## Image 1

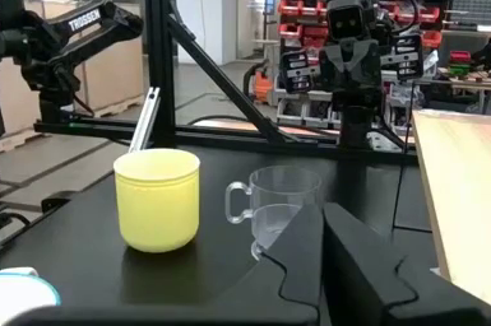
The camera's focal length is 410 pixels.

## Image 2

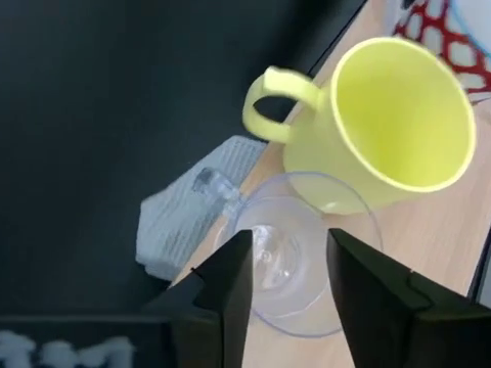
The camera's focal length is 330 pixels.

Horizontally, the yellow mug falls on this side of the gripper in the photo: right
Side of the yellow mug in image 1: left.
